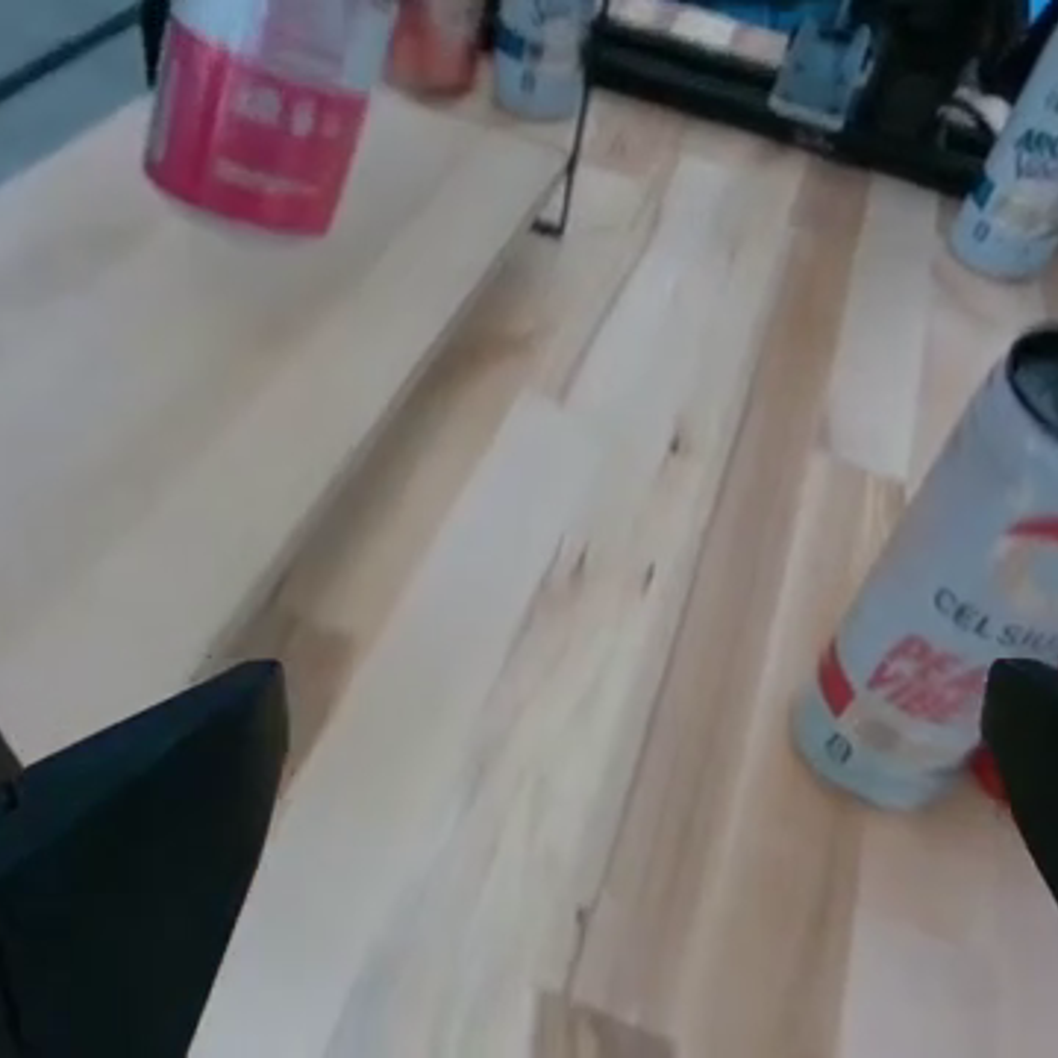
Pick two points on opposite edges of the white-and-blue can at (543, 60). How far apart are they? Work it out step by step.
Physical size ≈ 5.2 cm
Endpoints: (495, 60), (580, 60)
Apparent size = 580 − 495 = 85 px
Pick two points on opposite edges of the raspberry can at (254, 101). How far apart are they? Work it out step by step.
Physical size ≈ 6.3 cm
Endpoints: (160, 83), (362, 123)
Apparent size = √((362 − 160)² + (123 − 83)²) = 206 px
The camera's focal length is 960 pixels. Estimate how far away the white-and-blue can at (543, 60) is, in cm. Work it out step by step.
Distance from the camera = focal length × physical size ÷ apparent size = 960 × 5.2 ÷ 85 = 58.7 cm
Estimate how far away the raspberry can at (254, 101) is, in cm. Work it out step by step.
Distance from the camera = focal length × physical size ÷ apparent size = 960 × 6.3 ÷ 206 = 29.4 cm
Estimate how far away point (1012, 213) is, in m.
0.535
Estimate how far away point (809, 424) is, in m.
0.444
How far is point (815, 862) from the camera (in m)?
0.300
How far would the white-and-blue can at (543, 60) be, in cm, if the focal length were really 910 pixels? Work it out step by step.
Distance from the camera = focal length × physical size ÷ apparent size = 910 × 5.2 ÷ 85 = 55.7 cm
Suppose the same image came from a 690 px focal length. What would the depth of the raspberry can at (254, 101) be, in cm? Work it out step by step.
Distance from the camera = focal length × physical size ÷ apparent size = 690 × 6.3 ÷ 206 = 21.1 cm
